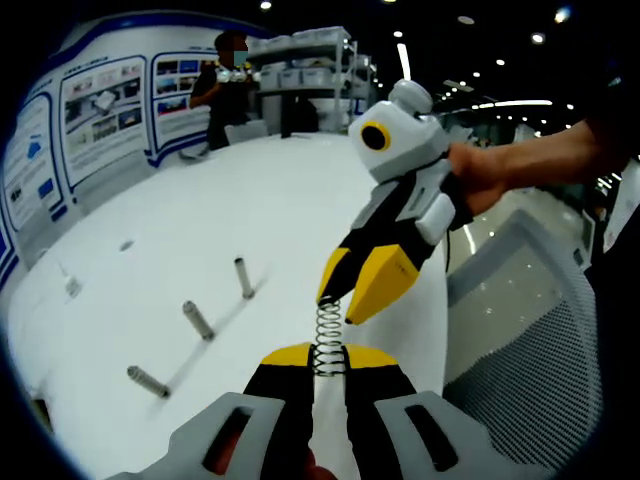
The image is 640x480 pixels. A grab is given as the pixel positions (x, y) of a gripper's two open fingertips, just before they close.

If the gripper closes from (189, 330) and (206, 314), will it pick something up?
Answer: Yes

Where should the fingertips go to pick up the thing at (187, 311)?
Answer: [[197, 341], [200, 305]]

